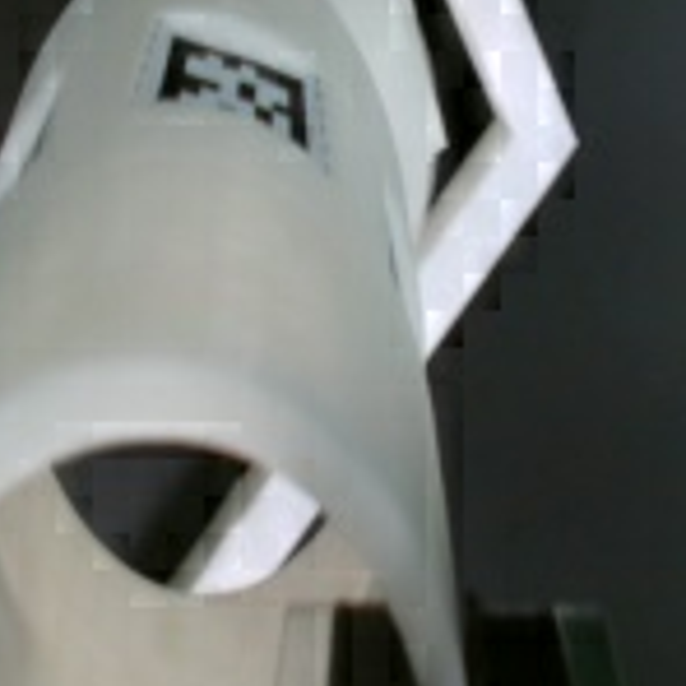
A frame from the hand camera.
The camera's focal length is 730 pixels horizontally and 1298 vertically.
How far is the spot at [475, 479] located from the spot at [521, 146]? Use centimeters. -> 10.1 cm
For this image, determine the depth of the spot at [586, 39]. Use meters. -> 0.321 m
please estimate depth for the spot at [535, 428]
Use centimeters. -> 35.1 cm
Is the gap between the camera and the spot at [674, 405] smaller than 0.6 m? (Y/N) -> Y
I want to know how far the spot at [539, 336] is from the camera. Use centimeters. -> 34.3 cm
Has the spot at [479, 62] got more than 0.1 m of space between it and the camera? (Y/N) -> Y
